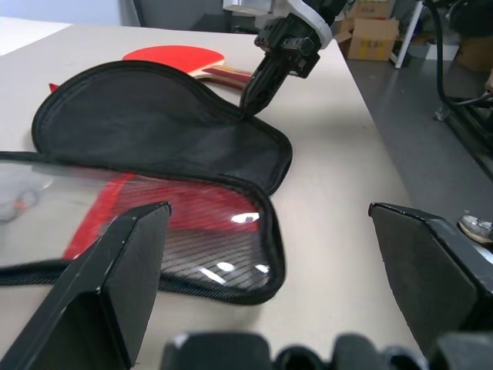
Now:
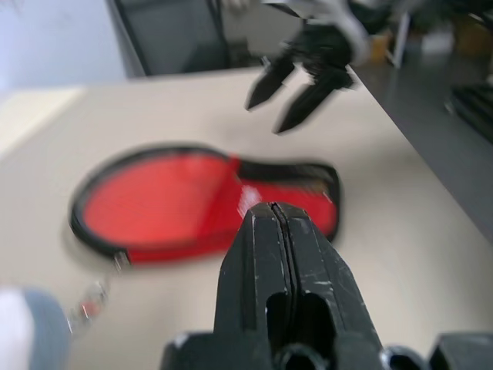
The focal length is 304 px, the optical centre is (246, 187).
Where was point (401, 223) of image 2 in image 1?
[337, 177]
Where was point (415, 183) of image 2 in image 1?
[363, 147]
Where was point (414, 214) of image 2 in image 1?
[352, 172]
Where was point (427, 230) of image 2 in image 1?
[359, 185]
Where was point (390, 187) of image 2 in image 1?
[338, 147]
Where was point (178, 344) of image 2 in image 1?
on the gripper
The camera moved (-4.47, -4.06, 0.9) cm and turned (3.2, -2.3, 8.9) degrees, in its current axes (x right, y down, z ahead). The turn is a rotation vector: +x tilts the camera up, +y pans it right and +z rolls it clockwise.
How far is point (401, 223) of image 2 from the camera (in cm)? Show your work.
Match in image 1: (337, 177)
Lens distortion: small
With the camera's turn undone = (337, 177) rotated by (-3.2, 2.3, -8.9) degrees = (349, 179)
Disparity in x = 349 - 401 = -52 px
Pixels from centre = 349 - 246 = 103 px
Depth = (focal length * move right - pixels from centre * move ahead) / disparity = (304 * (-4.47) - 103 * 0.9) / (-52) = (-1358.88 - 92.7) / (-52) = -1451.58 / (-52) = 27.9 cm
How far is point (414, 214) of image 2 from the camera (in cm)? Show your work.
Match in image 1: (352, 172)
Lens distortion: small
With the camera's turn undone = (352, 172) rotated by (-3.2, 2.3, -8.9) degrees = (363, 171)
Disparity in x = 363 - 414 = -51 px
Pixels from centre = 363 - 246 = 117 px
Depth = (focal length * move right - pixels from centre * move ahead) / disparity = (304 * (-4.47) - 117 * 0.9) / (-51) = (-1358.88 - 105.3) / (-51) = -1464.18 / (-51) = 28.7 cm
